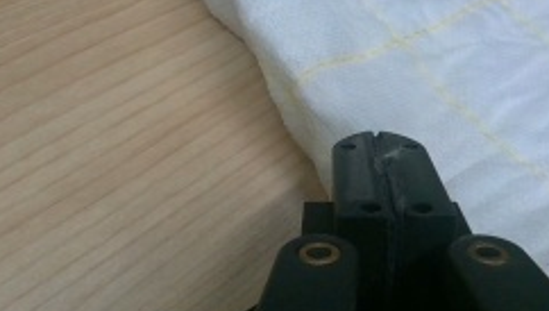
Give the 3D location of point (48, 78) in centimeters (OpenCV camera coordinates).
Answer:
(-6.3, -2.2, 14.6)

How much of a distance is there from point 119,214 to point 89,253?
0.011 meters

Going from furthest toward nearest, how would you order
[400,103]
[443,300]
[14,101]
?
[14,101]
[400,103]
[443,300]

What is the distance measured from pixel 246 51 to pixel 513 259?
10.7 cm

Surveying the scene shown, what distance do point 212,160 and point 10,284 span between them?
2.09 inches

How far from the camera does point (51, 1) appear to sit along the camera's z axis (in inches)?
6.41

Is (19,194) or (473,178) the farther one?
(19,194)

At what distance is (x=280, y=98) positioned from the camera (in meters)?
0.127

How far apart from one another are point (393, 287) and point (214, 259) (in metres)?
0.052

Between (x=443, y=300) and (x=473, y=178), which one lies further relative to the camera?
(x=473, y=178)

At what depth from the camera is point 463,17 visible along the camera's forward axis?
153 mm

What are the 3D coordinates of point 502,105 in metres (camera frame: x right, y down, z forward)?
(0.060, -0.013, 0.124)

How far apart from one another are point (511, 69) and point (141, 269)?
0.117 m

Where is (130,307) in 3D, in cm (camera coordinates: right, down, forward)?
(-3.1, 3.4, 11.2)

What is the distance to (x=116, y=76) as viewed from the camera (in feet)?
0.482

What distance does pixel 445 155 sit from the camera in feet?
0.365

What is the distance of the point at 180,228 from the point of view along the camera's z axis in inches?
4.82

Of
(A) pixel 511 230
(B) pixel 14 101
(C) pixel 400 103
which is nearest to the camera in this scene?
(A) pixel 511 230

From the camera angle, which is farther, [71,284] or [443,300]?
[71,284]

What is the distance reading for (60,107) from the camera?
0.463ft

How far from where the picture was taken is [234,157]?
133mm

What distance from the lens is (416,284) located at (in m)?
0.077

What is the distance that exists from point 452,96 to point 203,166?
6.7 centimetres
